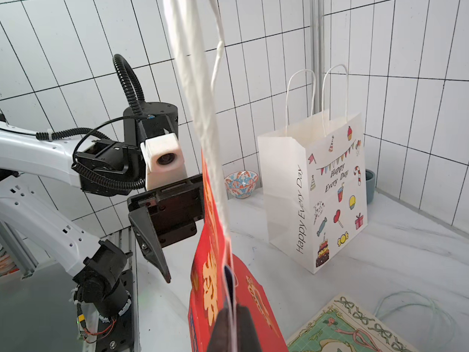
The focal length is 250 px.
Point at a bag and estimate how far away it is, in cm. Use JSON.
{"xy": [310, 154], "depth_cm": 43.0}
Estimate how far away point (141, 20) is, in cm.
61.9
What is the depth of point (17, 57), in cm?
55.7
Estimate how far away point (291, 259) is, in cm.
58.0
